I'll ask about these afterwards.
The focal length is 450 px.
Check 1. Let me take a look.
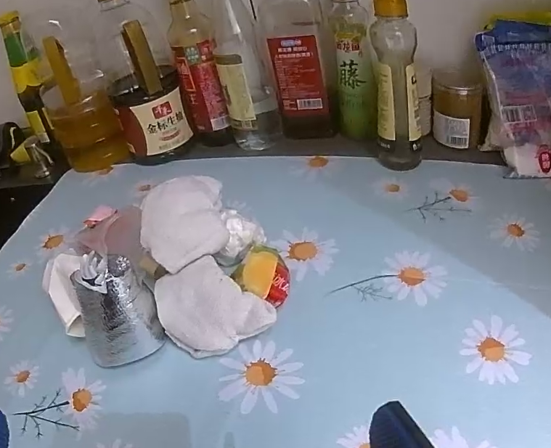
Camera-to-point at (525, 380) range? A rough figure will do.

The camera is 0.29m from the point at (525, 380).

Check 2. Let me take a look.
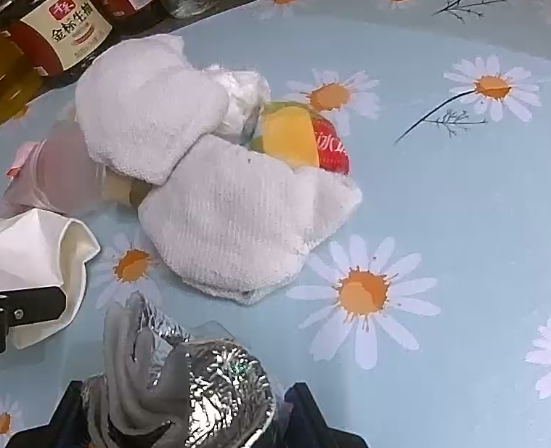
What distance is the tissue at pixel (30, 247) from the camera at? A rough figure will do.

I'd estimate 0.23m.

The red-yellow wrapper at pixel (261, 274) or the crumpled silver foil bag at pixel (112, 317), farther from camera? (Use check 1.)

The red-yellow wrapper is further.

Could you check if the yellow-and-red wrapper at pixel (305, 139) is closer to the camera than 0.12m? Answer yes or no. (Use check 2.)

no

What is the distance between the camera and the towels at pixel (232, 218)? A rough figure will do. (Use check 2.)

Maybe 0.19m.

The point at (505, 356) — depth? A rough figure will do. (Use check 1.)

It's 0.30m away.

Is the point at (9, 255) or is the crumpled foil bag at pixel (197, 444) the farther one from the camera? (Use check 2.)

The point at (9, 255), by depth.

